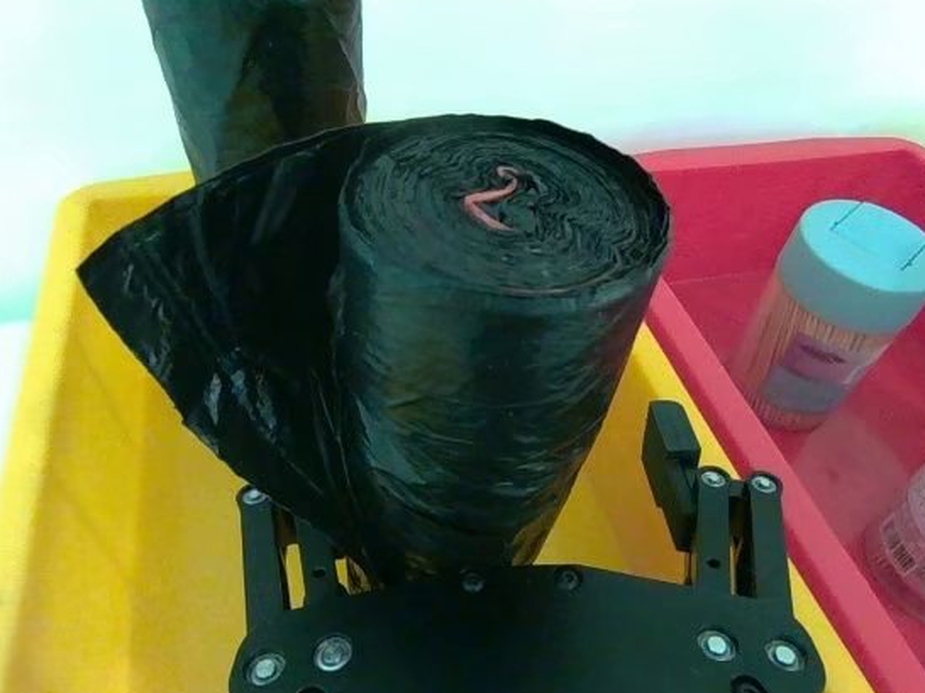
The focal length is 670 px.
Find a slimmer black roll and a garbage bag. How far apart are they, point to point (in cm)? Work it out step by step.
Slimmer black roll: at (251, 34), depth ≈ 14.0 cm
Garbage bag: at (487, 322), depth ≈ 8.0 cm
Offset across the image ≈ 8.0 cm
Depth offset = 14.0 - 8.0 = 6.0 cm
Straight-line distance = √(offset across the image² + depth offset²) = √(8.0² + 6.0²) = 10.0 cm
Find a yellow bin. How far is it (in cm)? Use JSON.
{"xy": [63, 271], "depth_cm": 20.5}
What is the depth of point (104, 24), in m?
0.22
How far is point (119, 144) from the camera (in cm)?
25.1
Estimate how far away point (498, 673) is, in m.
0.10
